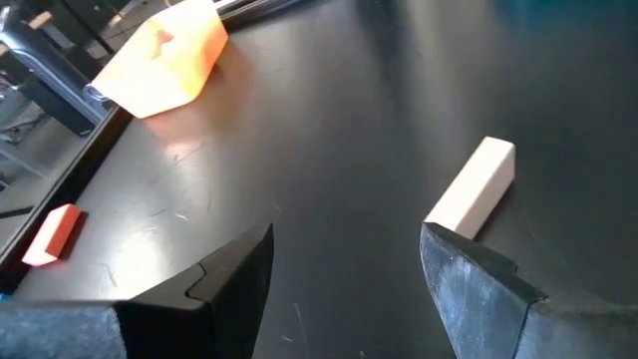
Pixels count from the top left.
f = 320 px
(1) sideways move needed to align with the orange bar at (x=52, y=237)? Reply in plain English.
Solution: The arm's lateral step to align the jaws with the orange bar at (x=52, y=237) is 27.7 cm left.
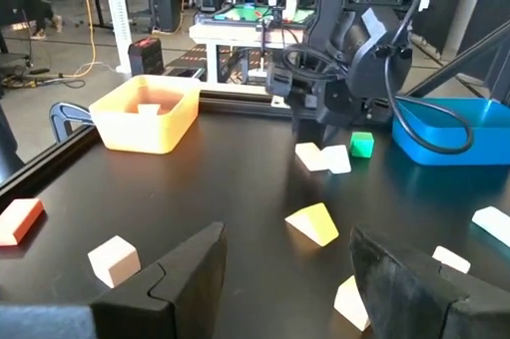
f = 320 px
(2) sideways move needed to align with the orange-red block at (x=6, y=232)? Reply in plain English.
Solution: The arm's lateral step to align the jaws with the orange-red block at (x=6, y=232) is 27.4 cm left.
